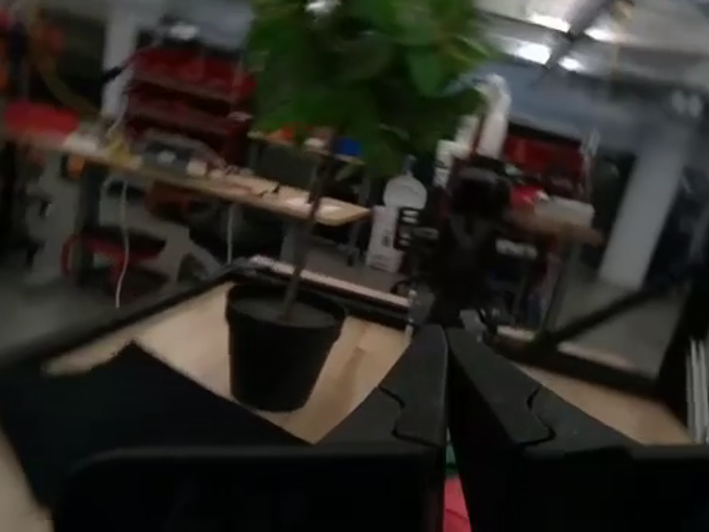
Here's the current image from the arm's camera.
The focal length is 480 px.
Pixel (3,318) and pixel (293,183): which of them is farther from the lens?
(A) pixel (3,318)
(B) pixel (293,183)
B
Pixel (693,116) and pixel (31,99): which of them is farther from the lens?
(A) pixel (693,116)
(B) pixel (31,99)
A
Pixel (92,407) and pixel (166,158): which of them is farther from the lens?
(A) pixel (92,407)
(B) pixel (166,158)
B
